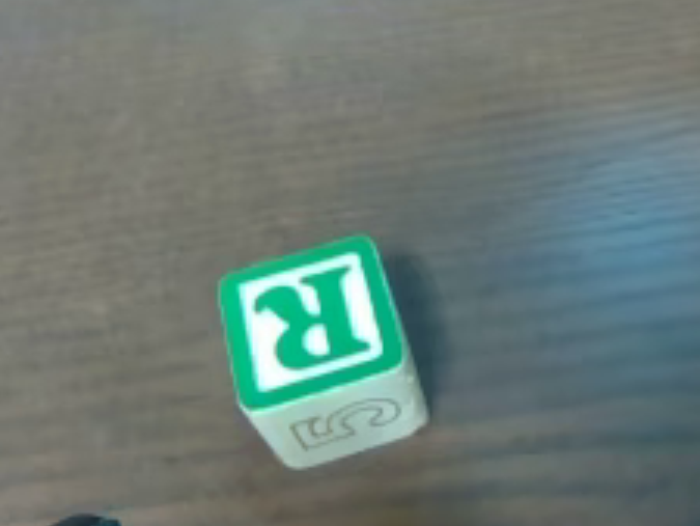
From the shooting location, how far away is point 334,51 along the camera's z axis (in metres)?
0.266

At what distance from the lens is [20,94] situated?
10.93 inches

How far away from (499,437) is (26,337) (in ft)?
0.346

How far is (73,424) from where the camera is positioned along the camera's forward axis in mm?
226

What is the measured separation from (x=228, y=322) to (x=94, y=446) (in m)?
0.048

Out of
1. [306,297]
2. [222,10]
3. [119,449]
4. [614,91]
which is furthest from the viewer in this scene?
[222,10]

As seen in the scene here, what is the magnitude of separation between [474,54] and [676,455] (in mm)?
116

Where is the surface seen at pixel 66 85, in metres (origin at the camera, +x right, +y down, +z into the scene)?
(-0.069, -0.045, 0.277)

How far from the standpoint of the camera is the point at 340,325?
0.620 ft

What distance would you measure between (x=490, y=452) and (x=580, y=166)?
0.072 meters

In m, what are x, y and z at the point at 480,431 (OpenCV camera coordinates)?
(0.027, 0.034, 0.205)

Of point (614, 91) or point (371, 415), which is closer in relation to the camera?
point (371, 415)

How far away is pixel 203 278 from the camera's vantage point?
0.781 feet

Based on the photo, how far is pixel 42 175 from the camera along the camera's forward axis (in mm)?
263

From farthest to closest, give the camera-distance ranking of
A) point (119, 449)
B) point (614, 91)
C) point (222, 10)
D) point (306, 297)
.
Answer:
point (222, 10), point (614, 91), point (119, 449), point (306, 297)

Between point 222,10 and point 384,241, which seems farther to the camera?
point 222,10

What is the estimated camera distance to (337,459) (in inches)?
8.23

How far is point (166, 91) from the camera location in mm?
269

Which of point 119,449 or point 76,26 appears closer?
point 119,449

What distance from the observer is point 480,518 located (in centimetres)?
19.6

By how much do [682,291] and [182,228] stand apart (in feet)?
0.377

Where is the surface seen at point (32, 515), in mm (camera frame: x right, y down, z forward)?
(-59, 49, 218)

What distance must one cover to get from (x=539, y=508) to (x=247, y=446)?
0.199 ft
